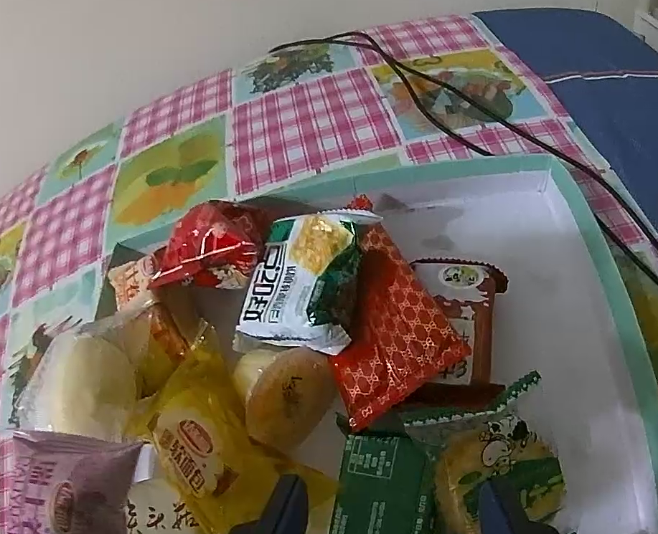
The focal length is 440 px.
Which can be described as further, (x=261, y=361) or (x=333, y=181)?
(x=333, y=181)

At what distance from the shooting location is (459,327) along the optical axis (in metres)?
0.188

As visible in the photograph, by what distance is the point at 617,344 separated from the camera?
7.01 inches

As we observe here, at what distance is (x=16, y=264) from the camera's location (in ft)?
1.210

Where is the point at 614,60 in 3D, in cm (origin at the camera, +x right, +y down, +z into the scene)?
(26.3, -22.5, 33.7)

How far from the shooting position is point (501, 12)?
0.412 meters

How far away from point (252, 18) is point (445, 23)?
0.644 feet

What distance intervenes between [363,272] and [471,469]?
10.7cm

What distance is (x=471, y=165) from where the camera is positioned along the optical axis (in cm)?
24.7

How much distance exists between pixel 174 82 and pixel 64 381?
0.373 metres

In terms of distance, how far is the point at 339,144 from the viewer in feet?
1.042

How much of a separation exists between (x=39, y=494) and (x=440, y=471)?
0.148m

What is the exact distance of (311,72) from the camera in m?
0.389

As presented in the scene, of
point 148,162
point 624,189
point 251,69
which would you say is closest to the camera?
point 624,189

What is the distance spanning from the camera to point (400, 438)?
0.170 m

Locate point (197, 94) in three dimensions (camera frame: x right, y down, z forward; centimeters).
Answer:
(-13.7, -18.4, 42.2)

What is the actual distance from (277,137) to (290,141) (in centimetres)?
1.4

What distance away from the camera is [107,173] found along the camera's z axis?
391mm

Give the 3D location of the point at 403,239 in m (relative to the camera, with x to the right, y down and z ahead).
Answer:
(0.043, -0.017, 0.255)

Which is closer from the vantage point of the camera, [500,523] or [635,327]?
[500,523]

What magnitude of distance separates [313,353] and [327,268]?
0.125ft

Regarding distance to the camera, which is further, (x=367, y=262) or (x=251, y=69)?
(x=251, y=69)

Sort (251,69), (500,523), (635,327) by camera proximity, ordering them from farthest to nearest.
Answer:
(251,69), (635,327), (500,523)
